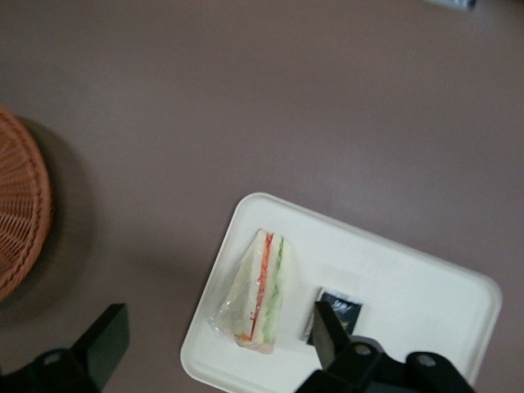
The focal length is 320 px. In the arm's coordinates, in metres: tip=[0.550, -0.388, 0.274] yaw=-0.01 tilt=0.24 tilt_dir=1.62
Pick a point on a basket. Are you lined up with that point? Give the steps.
Basket: pixel (26, 205)
Going straight down, the gripper lands at: (257, 253)
Gap right in the picture ≈ -0.307 m
Gap up in the picture ≈ 0.068 m
Picture right, in the arm's axes = (cos(yaw), sin(yaw)) = (cos(-0.01), sin(-0.01)) = (1.000, -0.010)
Picture up, in the arm's axes = (-sin(yaw), cos(yaw)) = (0.010, 1.000)
Move = gap right · picture right + gap up · picture up = -0.307 · (1.000, -0.010) + 0.068 · (0.010, 1.000) = (-0.306, 0.071) m
Target = tip + move = (0.550, -0.388) + (-0.306, 0.071) = (0.244, -0.317) m
Length of the move = √((-0.306)² + 0.071²) = 0.314 m
Lined up (within 0.02 m)? 0.314 ≥ 0.02, so no
